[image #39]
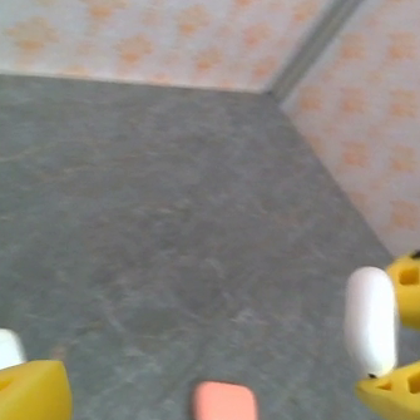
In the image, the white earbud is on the right.
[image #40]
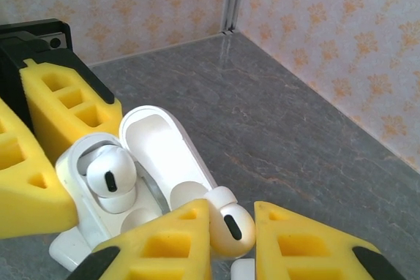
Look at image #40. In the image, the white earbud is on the left.
